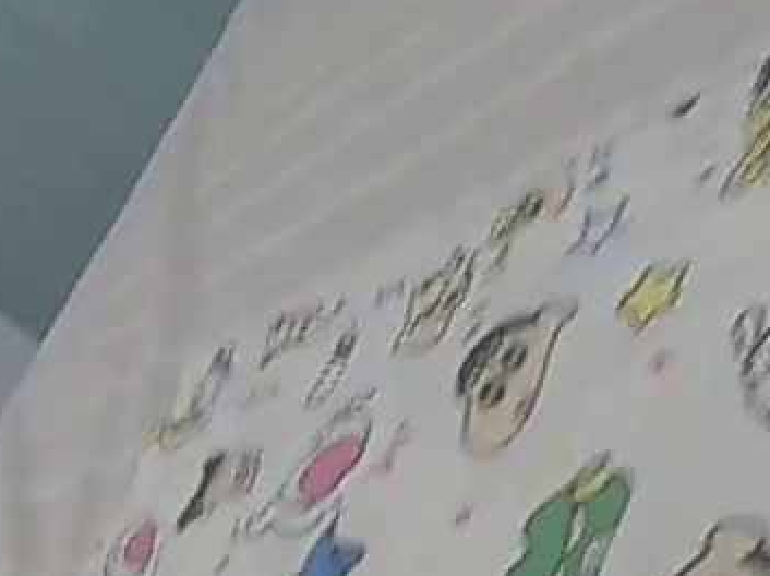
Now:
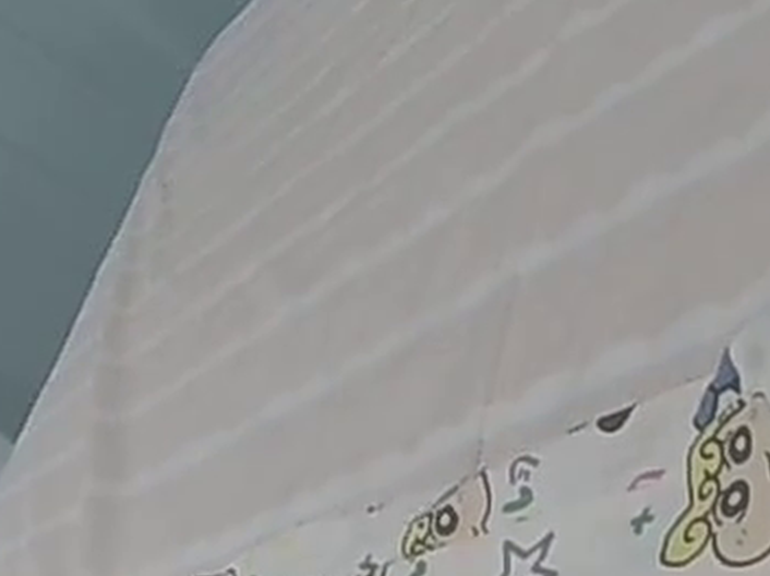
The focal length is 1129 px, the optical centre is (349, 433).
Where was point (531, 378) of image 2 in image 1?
[605, 111]
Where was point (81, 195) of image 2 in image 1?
[130, 94]
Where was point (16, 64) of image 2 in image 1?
out of view
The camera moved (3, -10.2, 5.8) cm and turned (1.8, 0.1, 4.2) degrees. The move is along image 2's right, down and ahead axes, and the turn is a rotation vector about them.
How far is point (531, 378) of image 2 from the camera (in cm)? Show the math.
Match in image 1: (605, 111)
Lens distortion: too large to triangulate
Depth ≈ 38.0 cm
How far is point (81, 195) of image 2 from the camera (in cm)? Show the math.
Match in image 1: (130, 94)
Lens distortion: too large to triangulate
Depth ≈ 191.8 cm
